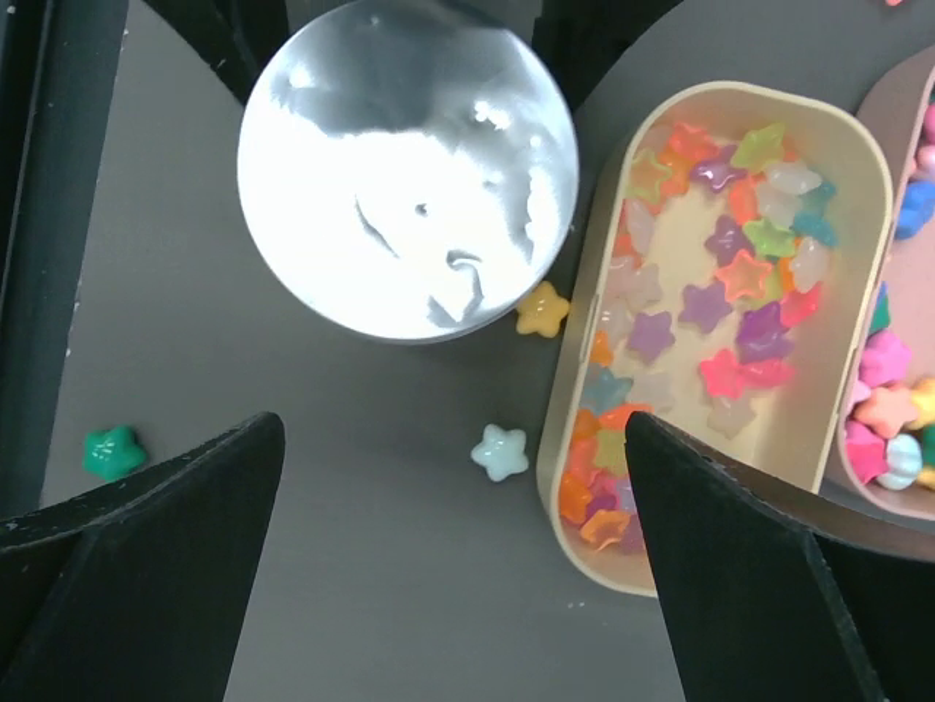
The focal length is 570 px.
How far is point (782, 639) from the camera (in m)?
0.078
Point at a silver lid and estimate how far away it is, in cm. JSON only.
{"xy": [406, 157], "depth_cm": 14.3}
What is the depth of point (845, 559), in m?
0.067
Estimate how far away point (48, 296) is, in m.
0.244
